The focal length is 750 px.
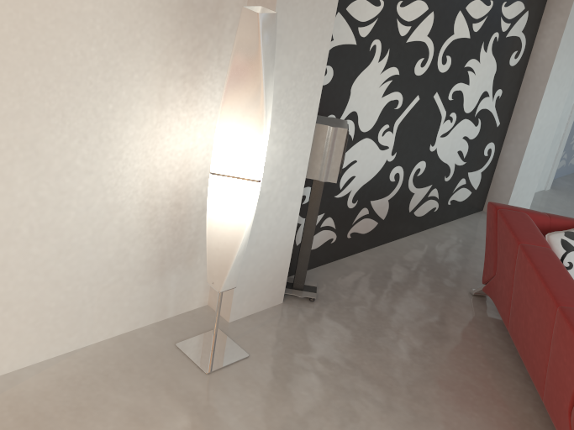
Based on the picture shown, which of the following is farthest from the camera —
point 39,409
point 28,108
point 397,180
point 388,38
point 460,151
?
point 460,151

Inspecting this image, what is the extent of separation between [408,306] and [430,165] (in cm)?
116

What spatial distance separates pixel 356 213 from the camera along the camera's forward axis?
488 centimetres

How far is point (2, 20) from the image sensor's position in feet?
9.19

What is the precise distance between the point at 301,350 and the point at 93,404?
113 cm

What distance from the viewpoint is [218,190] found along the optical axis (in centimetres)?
338

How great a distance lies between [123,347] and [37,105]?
1.38 metres

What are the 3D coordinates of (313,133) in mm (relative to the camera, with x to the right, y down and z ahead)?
(138, -432, 3927)

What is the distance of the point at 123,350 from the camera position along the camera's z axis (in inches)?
150

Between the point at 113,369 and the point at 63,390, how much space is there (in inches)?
10.5

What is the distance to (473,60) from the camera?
16.5 ft

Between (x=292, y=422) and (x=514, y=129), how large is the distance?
128 inches

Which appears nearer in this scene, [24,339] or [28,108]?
[28,108]

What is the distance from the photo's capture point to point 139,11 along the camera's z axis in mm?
3161

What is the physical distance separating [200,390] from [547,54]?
3.56 m

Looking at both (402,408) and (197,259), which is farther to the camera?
(197,259)

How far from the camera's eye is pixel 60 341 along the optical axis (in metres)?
3.67

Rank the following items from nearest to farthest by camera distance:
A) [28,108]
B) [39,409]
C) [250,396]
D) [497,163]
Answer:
[28,108] → [39,409] → [250,396] → [497,163]

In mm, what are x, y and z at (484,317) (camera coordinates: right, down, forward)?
(1234, 643, 4606)

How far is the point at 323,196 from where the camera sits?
4563mm

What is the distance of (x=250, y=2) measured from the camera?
3.50 meters

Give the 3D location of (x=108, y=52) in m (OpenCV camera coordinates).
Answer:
(-0.74, -0.68, 3.15)

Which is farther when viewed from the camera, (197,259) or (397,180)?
(397,180)
